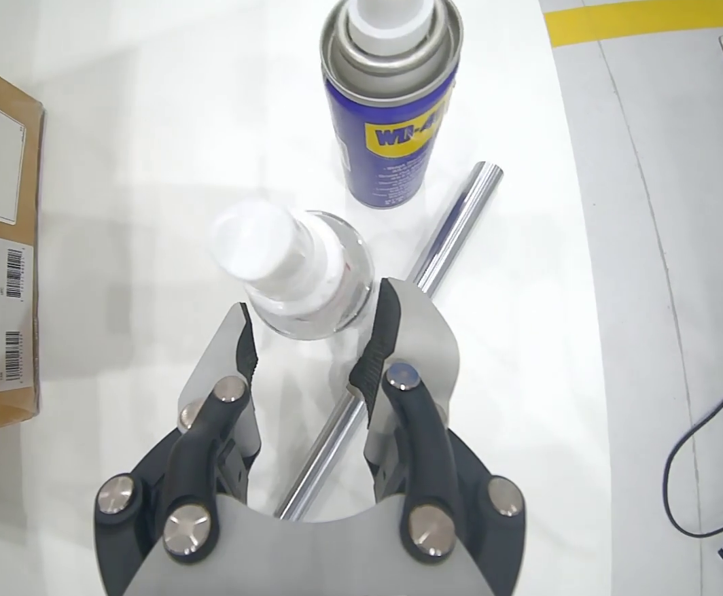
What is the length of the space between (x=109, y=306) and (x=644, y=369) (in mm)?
955

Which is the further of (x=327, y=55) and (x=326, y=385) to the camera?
(x=326, y=385)

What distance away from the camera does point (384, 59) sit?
0.092 meters

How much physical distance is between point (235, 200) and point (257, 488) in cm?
17.7

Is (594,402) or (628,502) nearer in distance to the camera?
(594,402)

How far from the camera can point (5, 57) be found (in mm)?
212

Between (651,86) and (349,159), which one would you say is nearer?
(349,159)

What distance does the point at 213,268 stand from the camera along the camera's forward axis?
0.653ft

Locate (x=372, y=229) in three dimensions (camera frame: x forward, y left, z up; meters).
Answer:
(0.194, -0.005, 0.039)

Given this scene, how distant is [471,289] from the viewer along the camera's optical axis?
190 millimetres

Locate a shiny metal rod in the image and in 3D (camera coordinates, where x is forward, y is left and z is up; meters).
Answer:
(458, 225), at (0.182, -0.051, 0.038)

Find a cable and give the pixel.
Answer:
[698, 427]

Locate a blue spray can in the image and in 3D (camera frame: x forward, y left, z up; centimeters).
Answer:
[393,102], at (9.9, -1.0, 5.9)

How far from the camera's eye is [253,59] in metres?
0.200

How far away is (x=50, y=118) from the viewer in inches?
8.16

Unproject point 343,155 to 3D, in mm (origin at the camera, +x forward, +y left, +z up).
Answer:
(149, 9, 65)

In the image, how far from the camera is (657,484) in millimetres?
718

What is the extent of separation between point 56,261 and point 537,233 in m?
0.315

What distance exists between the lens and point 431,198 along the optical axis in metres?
0.193

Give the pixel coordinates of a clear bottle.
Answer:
(307, 272)

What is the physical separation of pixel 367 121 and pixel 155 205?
0.168 meters
